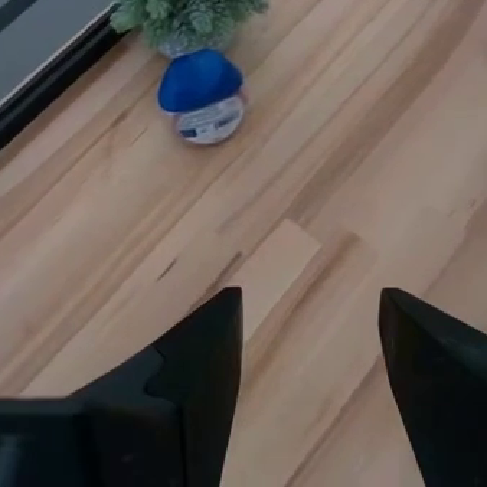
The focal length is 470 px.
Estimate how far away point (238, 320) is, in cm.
9.4
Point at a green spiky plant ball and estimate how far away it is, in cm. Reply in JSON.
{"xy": [189, 5], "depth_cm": 37.2}
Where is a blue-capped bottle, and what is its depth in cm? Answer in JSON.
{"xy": [202, 100], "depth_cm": 37.0}
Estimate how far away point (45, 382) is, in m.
0.380
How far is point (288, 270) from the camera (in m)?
0.408
